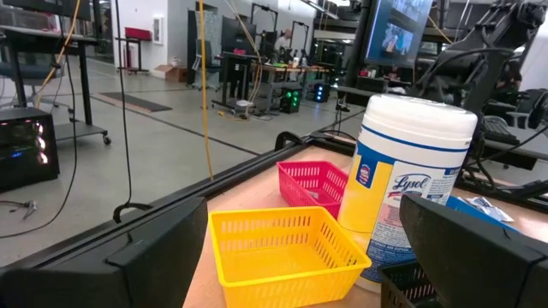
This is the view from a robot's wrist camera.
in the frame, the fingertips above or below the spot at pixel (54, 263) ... above
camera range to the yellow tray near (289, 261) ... 33.9 centimetres
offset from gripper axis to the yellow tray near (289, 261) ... 0.6 centimetres to the right, 18.1 centimetres down
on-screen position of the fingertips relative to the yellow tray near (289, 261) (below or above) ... above
